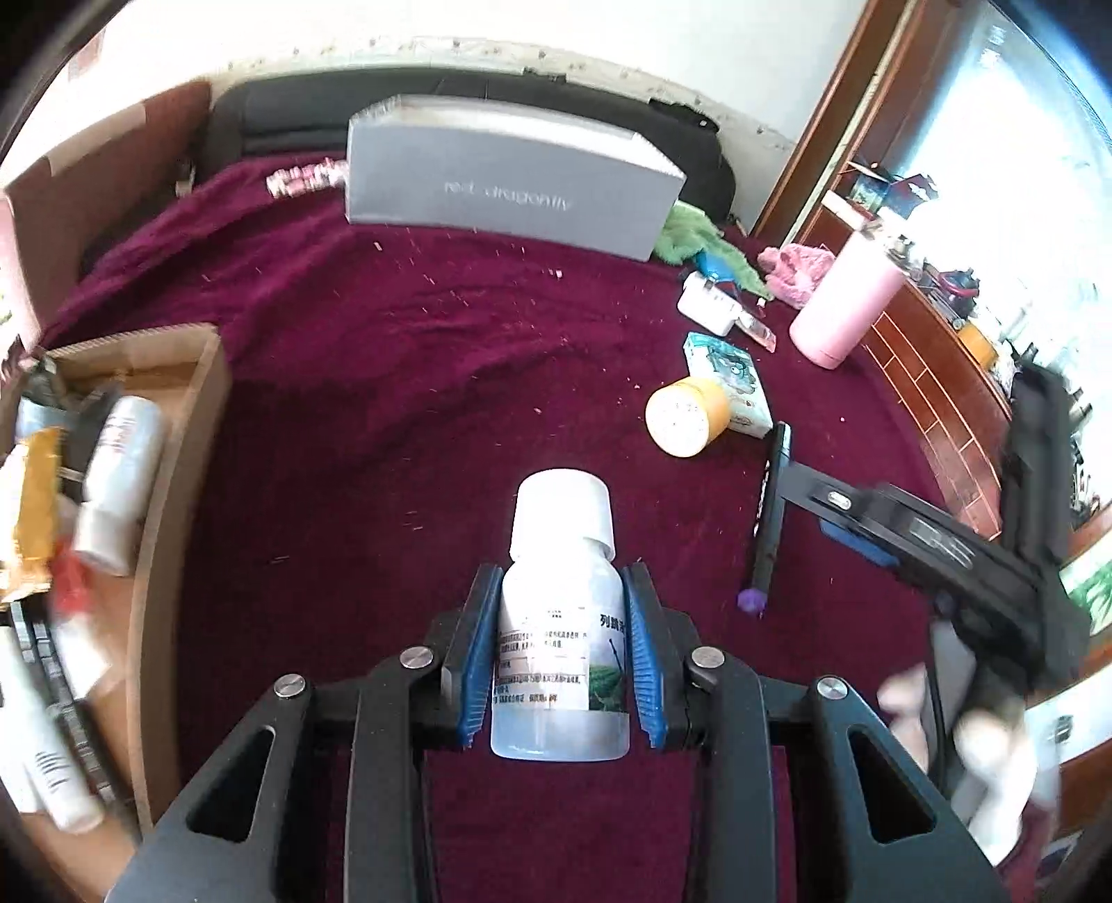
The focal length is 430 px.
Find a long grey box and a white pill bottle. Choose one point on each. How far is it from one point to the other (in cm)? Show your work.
Long grey box: pixel (507, 180), depth ≈ 28.6 cm
White pill bottle: pixel (562, 514), depth ≈ 11.3 cm
Gap across the image ≈ 25.0 cm
Depth gap = 28.6 − 11.3 = 17.3 cm
Distance = √(gap across the image² + depth gap²) = √(25.0² + 17.3²) = 30.4 cm
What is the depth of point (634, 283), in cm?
33.9
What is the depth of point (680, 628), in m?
0.09
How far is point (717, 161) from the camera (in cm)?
107.1
